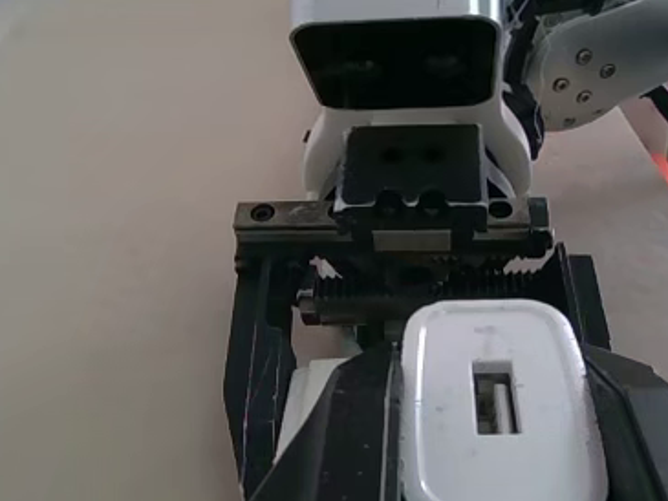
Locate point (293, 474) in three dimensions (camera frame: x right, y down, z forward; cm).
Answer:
(-0.4, 2.2, 6.9)

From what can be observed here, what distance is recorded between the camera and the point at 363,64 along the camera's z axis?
0.527 feet

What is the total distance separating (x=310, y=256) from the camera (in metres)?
0.184

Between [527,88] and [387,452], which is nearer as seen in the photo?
[387,452]

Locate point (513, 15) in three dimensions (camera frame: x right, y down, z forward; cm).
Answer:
(3.9, -5.1, 15.7)

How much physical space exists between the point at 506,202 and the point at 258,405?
7.9cm

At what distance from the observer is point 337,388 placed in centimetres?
8.2

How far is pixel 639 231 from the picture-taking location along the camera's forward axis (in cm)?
25.8

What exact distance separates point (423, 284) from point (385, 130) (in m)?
0.043

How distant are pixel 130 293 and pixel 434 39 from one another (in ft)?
0.486

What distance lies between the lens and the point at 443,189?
0.575 feet

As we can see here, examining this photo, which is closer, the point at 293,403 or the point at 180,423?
the point at 293,403

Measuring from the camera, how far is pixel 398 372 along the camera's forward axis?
0.284 feet

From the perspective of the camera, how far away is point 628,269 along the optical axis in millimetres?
239

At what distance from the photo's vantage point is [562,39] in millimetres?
241

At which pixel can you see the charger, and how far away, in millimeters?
(493, 496), 69 millimeters

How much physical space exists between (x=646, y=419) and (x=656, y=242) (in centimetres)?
20.0

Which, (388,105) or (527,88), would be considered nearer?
(388,105)
